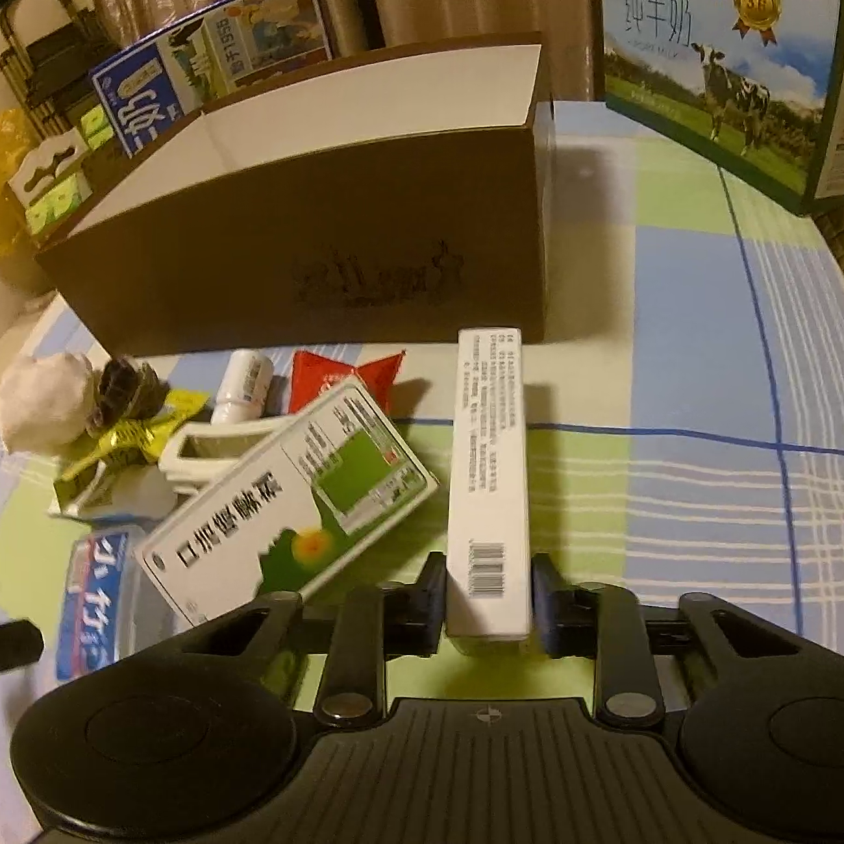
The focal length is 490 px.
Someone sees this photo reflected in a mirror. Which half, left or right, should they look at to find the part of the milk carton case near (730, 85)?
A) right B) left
B) left
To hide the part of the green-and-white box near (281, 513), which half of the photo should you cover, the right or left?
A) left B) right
A) left
